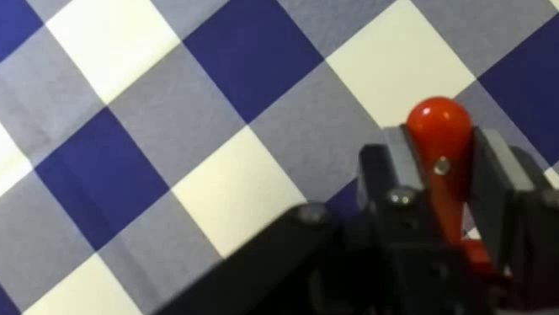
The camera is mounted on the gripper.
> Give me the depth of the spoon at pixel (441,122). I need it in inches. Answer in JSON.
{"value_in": 6.5}
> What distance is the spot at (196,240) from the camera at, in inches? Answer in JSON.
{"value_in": 10.1}
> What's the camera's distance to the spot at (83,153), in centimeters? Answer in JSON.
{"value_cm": 26.3}
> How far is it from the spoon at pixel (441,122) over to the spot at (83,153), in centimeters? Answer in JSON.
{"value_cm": 15.9}
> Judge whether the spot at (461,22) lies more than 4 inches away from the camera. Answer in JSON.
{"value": true}
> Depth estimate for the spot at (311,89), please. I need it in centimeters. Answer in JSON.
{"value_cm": 24.7}
